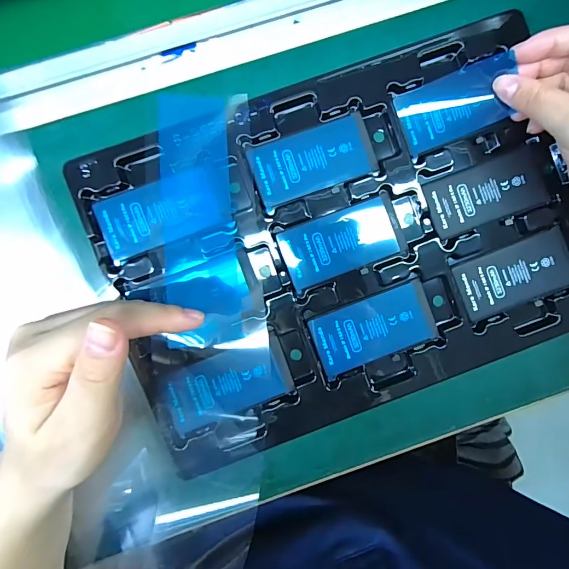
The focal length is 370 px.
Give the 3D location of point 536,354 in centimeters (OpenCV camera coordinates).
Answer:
(17.9, 4.9, 25.3)

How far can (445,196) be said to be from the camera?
24.8 cm

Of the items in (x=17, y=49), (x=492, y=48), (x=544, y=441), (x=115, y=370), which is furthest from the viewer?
(x=544, y=441)

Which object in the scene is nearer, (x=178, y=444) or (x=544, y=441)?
(x=178, y=444)

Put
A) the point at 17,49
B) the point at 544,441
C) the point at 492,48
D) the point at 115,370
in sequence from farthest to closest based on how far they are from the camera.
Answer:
the point at 544,441 → the point at 17,49 → the point at 492,48 → the point at 115,370

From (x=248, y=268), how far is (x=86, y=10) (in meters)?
0.227

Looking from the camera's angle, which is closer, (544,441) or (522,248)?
(522,248)

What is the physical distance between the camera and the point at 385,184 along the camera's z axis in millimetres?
246

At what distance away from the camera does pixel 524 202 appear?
244 millimetres

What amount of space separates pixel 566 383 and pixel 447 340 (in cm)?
10.0

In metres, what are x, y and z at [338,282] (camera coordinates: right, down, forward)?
(0.039, -0.003, 0.263)

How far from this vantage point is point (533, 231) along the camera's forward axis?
24.6 cm

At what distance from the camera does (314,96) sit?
242mm

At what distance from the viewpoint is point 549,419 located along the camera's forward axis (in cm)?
40.3

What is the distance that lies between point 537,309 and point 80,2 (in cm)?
40.1

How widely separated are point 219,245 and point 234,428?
0.127 meters

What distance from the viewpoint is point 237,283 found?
10.43 inches

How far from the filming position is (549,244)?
24.8 centimetres

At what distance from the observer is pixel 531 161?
242mm

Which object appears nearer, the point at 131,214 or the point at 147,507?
the point at 131,214

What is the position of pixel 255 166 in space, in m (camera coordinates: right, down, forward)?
(-0.019, -0.082, 0.253)

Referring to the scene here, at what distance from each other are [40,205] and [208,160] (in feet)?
0.388

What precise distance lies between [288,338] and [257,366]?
1.09 inches
